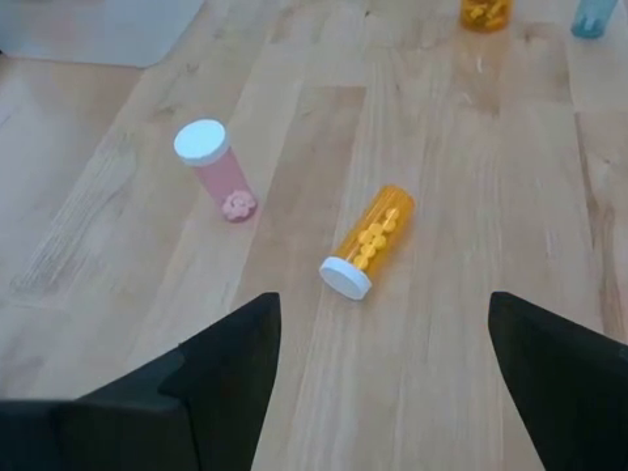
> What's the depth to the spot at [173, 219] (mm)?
271 mm
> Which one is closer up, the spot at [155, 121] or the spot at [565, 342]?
The spot at [565, 342]
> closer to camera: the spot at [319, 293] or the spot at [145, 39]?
The spot at [319, 293]
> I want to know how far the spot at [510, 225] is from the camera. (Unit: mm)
226 mm
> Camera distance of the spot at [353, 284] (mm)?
204 mm
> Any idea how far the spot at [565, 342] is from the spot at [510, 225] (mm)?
168 mm
